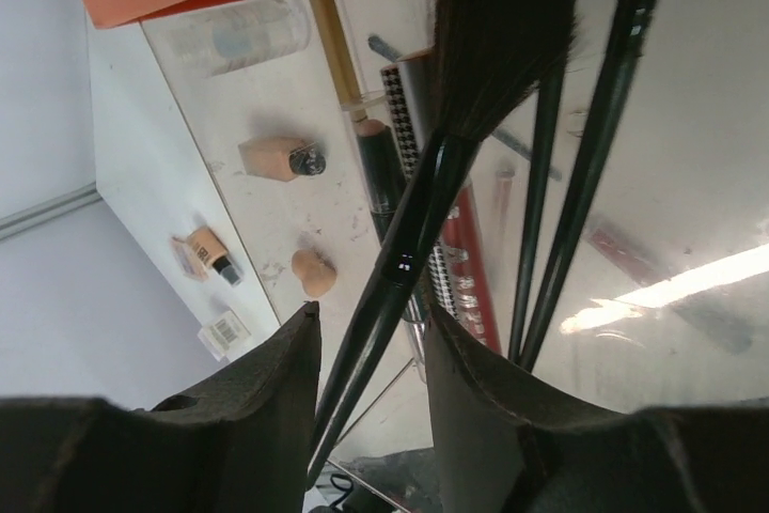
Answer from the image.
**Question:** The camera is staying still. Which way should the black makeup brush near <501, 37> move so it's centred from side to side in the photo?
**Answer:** Left.

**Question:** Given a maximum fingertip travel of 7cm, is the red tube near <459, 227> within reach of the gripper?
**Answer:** Yep.

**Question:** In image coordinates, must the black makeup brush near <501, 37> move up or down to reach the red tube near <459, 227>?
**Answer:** Down.

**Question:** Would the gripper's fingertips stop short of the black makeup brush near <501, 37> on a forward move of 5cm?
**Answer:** Nope.

